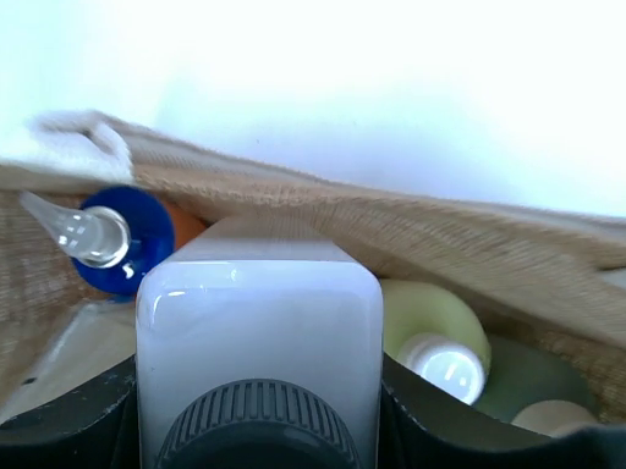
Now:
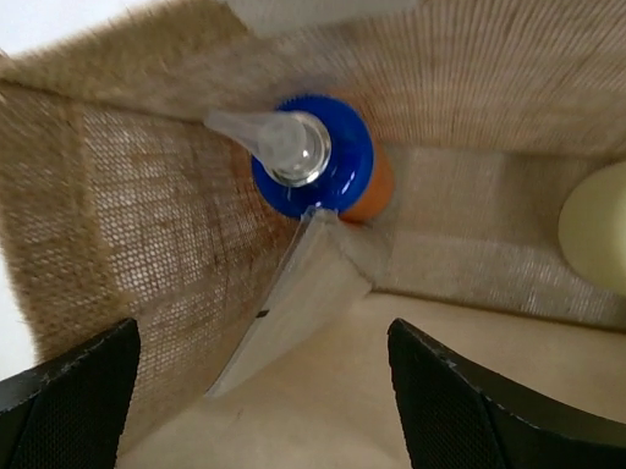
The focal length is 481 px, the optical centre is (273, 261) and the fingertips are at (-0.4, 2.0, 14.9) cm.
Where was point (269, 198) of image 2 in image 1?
[77, 266]
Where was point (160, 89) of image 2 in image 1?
out of view
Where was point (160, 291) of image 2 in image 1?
out of view
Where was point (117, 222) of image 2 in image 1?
out of view
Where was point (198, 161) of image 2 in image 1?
[12, 227]
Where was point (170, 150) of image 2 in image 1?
out of view
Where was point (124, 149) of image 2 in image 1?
out of view
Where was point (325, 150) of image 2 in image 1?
[126, 240]
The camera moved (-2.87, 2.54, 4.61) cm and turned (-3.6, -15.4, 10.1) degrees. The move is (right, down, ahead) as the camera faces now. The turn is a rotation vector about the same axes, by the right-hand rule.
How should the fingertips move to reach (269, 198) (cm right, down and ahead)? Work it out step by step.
In image 1: (77, 266)
Lens distortion: small
With the camera's turn undone = (77, 266) rotated by (3.6, 15.4, -10.1) degrees = (216, 257)
Shift in y = 257 − 198 = 59 px
Pixels from centre = 257 − 261 = -4 px
Depth = (focal length × move down − pixels from centre × move ahead) ÷ shift = (481 × 2.54 − (-4) × 4.61) ÷ 59 = (1221.74 − (-18.44)) ÷ 59 = 1240.18 ÷ 59 = 21.0 cm
Right of the camera = (x − centre x) × depth ÷ focal length = (269 − 273) × 21.0 ÷ 481 = -0.2 cm
Down from the camera = (y − centre y) × depth ÷ focal length = (198 − 261) × 21.0 ÷ 481 = -2.8 cm
From the fingertips = (right, down, depth) − fingertips = (-0.2, -2.8, 21.0) − (-0.4, 2.0, 14.9) = (0.2, -4.8, 6.1) cm
If I closed now, would that point be between the fingertips? no
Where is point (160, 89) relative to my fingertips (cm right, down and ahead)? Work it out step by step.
In image 1: out of view, so can't triangulate
Depth ≈ 14.0 cm
Right of the camera = (x − centre x) × depth ÷ focal length = (160 − 273) × 14.0 ÷ 481 = -3.3 cm
Down from the camera = (y − centre y) × depth ÷ focal length = (89 − 261) × 14.0 ÷ 481 = -5.0 cm
From the fingertips = (right, down, depth) − fingertips = (-3.3, -5.0, 14.0) − (-0.4, 2.0, 14.9) = (-2.9, -7.0, -0.9) cm
If I closed now, would that point be between the fingertips? no
